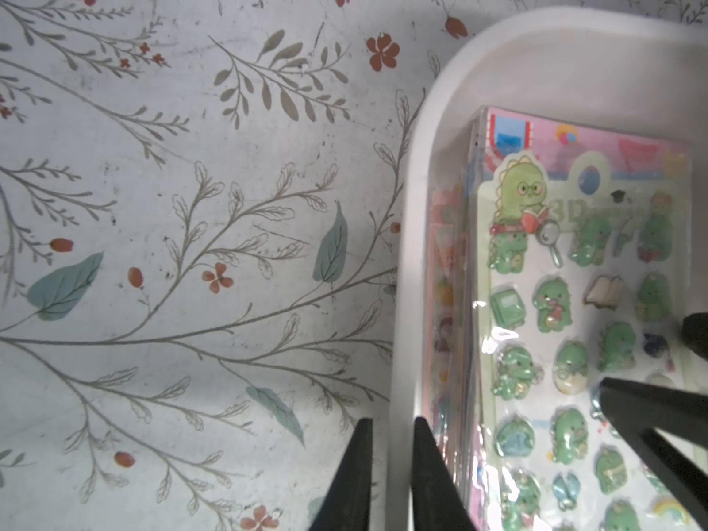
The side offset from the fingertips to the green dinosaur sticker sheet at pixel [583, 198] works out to 74 millimetres to the right.
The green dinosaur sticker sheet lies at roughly 114 millimetres from the camera.
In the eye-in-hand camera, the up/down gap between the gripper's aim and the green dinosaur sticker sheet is 58 millimetres up.
